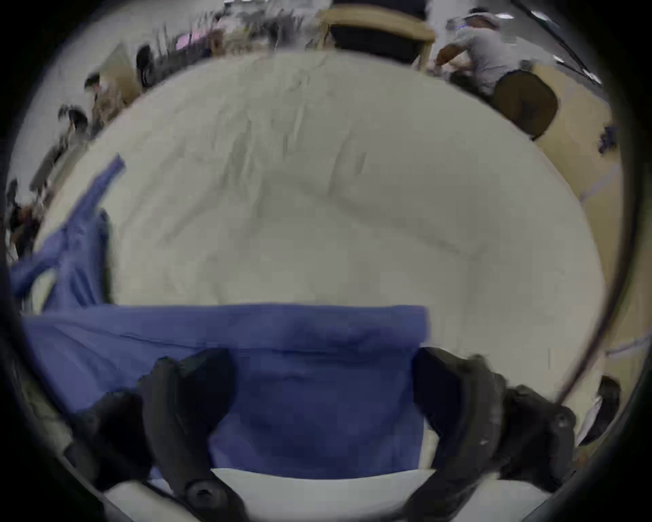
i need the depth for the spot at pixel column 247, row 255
I'd estimate 10.6 cm.
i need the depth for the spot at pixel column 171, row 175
I'd estimate 12.5 cm.
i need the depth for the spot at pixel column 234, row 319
I'd estimate 7.4 cm.
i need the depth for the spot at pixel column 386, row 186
I'd estimate 13.3 cm.
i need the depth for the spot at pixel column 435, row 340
I'd estimate 8.4 cm.
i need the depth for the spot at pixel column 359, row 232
I'd estimate 11.7 cm.
